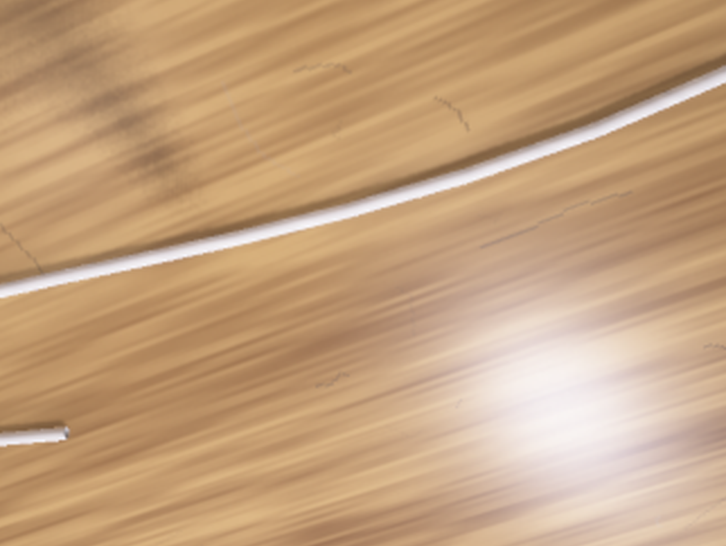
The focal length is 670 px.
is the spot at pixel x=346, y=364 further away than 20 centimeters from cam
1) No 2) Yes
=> 1
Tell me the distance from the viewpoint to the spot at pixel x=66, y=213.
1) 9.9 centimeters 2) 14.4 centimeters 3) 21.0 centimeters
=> 2
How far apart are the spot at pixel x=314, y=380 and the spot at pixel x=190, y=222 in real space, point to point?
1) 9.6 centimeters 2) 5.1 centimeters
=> 2
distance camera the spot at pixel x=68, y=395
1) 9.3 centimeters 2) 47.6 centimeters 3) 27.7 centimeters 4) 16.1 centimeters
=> 4
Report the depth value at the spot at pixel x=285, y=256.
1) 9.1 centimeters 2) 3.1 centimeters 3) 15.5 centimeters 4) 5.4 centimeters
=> 3
